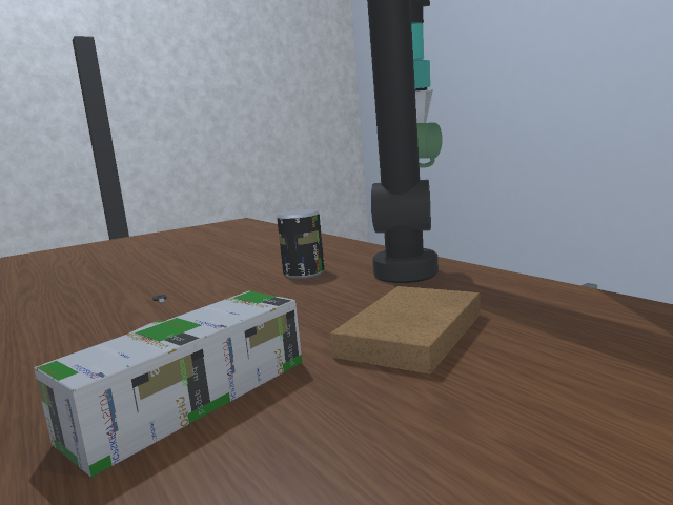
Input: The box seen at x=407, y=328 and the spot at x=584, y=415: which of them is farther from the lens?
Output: The box seen at x=407, y=328.
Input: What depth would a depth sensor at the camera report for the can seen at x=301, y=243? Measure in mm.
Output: 848 mm.
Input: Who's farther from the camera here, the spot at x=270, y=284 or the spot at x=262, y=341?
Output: The spot at x=270, y=284.
